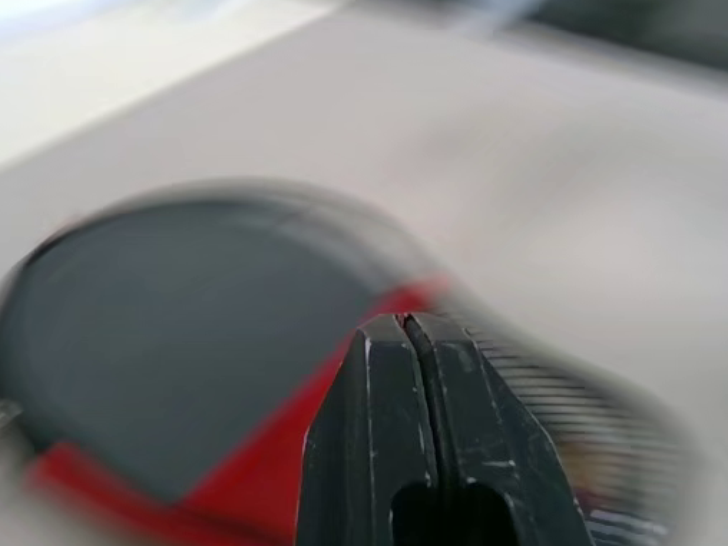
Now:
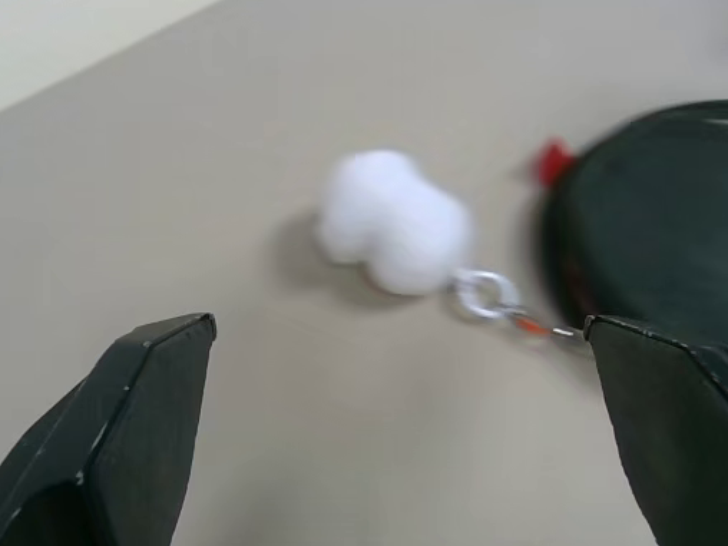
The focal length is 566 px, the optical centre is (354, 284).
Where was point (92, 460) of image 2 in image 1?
on the gripper
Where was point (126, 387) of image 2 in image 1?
on the gripper
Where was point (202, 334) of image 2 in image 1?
on the gripper
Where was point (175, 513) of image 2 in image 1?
on the gripper
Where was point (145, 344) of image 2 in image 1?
on the gripper
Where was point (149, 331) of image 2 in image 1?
on the gripper
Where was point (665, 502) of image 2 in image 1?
on the gripper
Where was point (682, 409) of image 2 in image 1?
on the gripper
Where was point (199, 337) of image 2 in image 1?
on the gripper
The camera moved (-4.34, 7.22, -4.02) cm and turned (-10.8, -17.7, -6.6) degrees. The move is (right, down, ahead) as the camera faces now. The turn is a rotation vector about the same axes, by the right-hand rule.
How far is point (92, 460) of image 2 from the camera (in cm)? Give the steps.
Match in image 1: it moves with the camera, so can't triangulate
Depth by eye ~ 5.9 cm
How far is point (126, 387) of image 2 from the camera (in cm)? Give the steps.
Match in image 1: it moves with the camera, so can't triangulate
Depth by eye ~ 6.8 cm
